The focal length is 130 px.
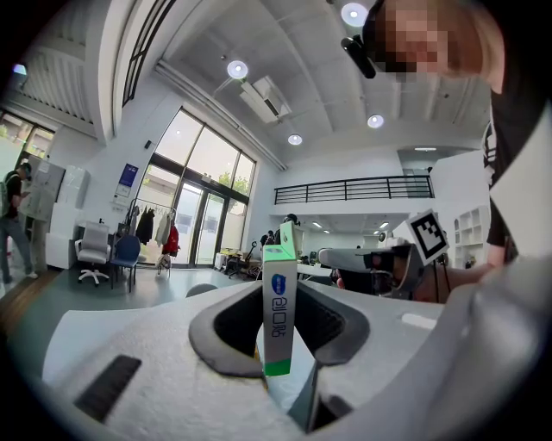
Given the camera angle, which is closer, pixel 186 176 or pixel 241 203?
pixel 186 176

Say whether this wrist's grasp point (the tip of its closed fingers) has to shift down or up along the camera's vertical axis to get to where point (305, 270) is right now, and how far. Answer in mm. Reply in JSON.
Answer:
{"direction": "down", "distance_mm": 836}

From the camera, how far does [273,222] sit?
598.5 cm

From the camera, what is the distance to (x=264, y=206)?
5.49 meters

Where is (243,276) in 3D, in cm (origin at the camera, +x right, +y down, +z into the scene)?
(-98.5, 181.4, 376.6)

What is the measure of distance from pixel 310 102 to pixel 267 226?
5.00 metres

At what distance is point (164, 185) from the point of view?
2.64 metres

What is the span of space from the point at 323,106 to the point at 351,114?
103.3cm

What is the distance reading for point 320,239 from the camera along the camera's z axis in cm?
660.3

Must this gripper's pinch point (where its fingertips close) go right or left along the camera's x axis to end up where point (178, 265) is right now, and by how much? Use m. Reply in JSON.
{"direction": "left", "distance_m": 2.629}

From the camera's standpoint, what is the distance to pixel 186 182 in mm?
3148

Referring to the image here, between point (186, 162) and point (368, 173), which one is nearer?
point (186, 162)

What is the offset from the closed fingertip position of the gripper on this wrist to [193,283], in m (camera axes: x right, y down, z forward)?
(-1.770, 1.380, 2.252)

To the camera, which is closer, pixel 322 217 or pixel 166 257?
pixel 166 257

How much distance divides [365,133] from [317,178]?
107.02 inches

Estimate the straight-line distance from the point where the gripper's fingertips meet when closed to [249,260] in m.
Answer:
4.11

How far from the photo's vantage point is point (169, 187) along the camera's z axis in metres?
2.76

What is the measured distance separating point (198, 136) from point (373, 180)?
5.93 m

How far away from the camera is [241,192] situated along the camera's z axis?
4912 millimetres

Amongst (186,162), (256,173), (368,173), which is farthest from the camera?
(256,173)

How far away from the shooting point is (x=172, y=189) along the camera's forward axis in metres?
2.84

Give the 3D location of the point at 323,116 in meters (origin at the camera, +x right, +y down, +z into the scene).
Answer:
(1.726, -3.685, 3.914)

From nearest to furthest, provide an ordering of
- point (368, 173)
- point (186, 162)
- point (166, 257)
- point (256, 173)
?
1. point (166, 257)
2. point (186, 162)
3. point (368, 173)
4. point (256, 173)

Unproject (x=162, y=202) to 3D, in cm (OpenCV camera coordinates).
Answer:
(-278.6, -36.0, 262.2)

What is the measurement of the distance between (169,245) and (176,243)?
0.17 meters

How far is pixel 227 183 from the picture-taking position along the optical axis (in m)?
4.34

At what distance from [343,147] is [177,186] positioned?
19.549 ft
